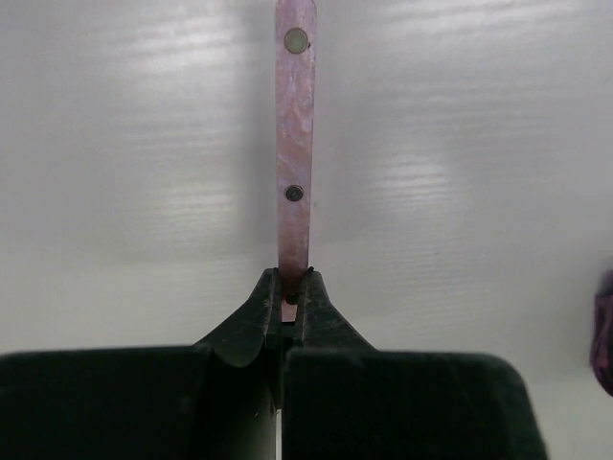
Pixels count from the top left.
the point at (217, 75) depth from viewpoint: 13 centimetres
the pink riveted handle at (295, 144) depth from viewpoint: 11 centimetres
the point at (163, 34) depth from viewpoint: 12 centimetres
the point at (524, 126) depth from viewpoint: 14 centimetres
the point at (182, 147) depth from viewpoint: 14 centimetres
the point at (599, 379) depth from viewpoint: 21 centimetres
